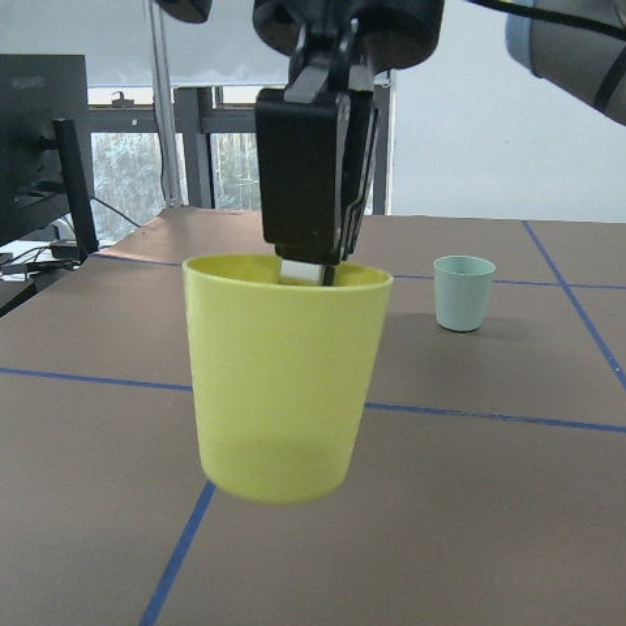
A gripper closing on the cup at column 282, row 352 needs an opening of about 0.070 meters.
